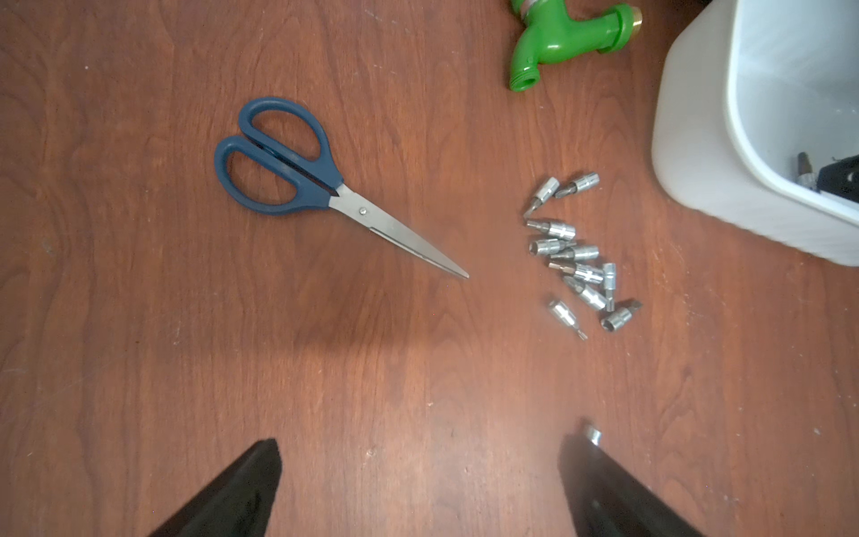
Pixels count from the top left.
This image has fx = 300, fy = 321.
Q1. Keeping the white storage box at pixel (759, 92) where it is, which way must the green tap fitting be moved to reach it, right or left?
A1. right

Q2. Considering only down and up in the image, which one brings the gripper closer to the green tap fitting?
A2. up

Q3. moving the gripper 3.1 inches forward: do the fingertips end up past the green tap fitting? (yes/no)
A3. No

